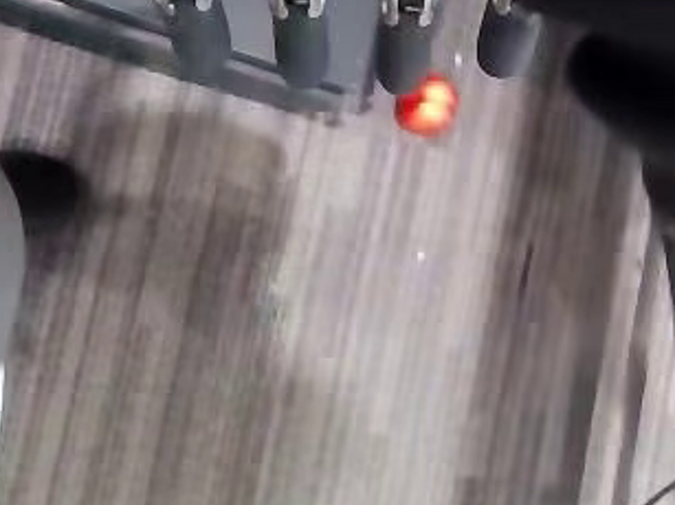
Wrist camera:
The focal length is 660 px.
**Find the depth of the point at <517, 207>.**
71.5 centimetres

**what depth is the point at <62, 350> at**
57.9 centimetres

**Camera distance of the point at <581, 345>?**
75.3 centimetres

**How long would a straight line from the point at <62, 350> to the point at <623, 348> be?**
59.8 centimetres

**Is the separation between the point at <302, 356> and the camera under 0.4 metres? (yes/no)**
no

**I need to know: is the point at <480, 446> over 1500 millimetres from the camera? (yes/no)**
no

